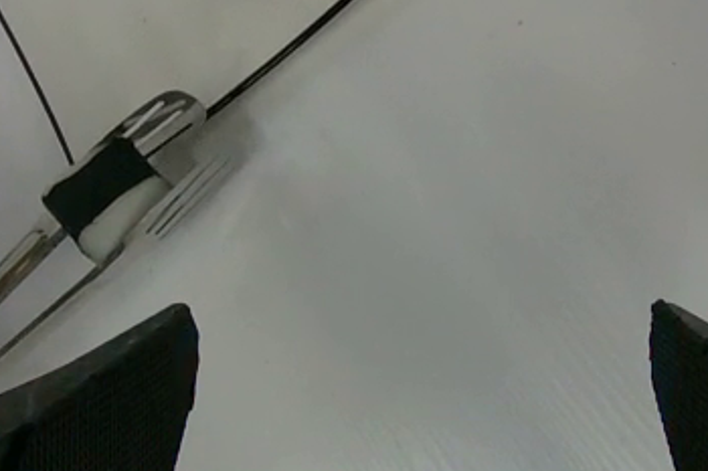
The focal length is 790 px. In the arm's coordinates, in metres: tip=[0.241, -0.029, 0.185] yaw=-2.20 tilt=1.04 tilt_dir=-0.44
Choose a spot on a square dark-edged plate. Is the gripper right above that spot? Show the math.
Square dark-edged plate: pixel (114, 17)
Going straight down, the gripper lands at: (554, 325)
Offset right in the image ≈ -0.211 m
Offset up in the image ≈ 0.153 m
Image right, in the arm's axes = (cos(yaw), sin(yaw)) = (cos(-2.20), sin(-2.20)) = (-0.589, -0.808)
Image up, in the arm's axes = (-sin(yaw), cos(yaw)) = (0.808, -0.589)
Move = offset right × image right + offset up × image up = -0.211 × (-0.589, -0.808) + 0.153 × (0.808, -0.589) = (0.248, 0.080) m
Goal = tip + move = (0.241, -0.029) + (0.248, 0.080) = (0.489, 0.051) m
Length of the move = √(0.248² + 0.080²) = 0.261 m
Lined up (within 0.02 m)? 0.261 ≥ 0.02, so no
